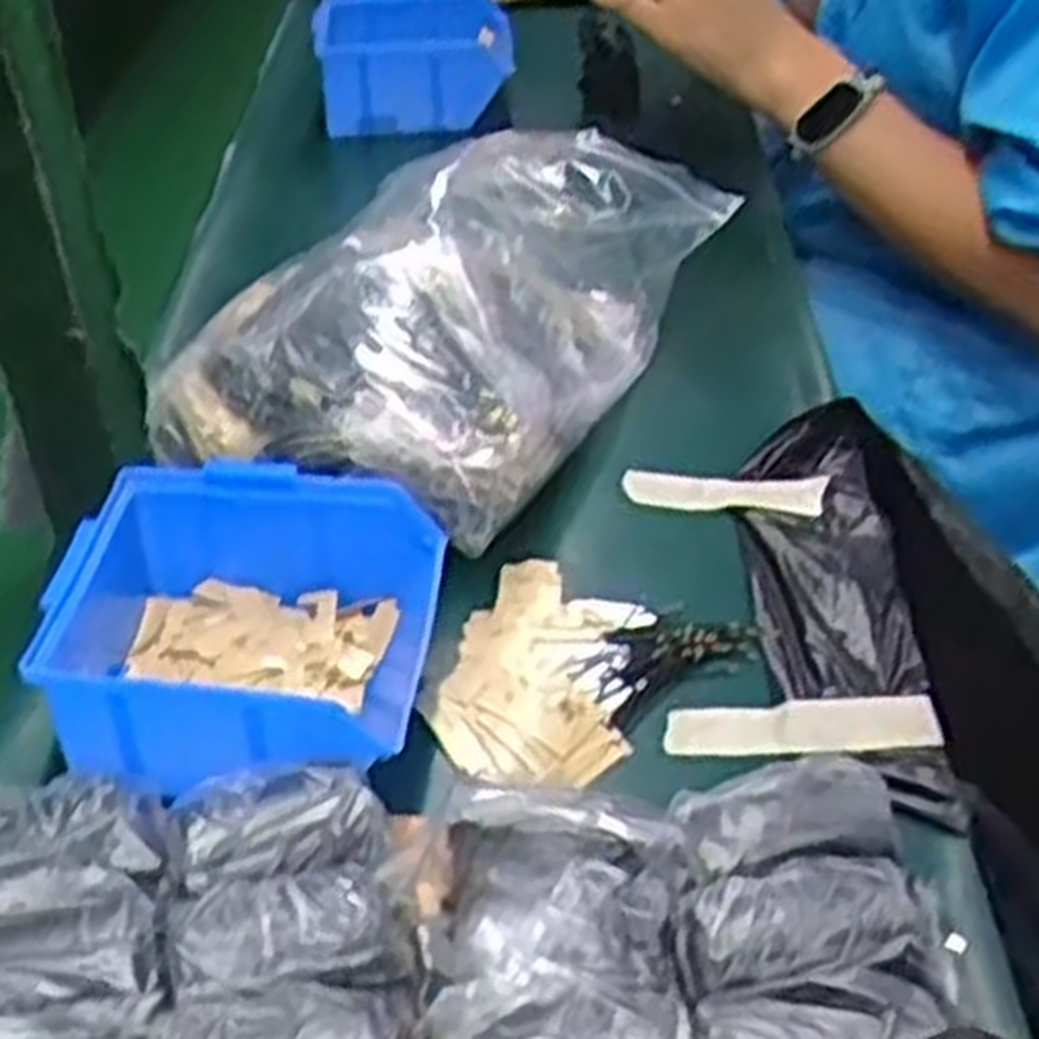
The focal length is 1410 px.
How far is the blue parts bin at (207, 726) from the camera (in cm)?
53.3
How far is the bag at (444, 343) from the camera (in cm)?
68.1
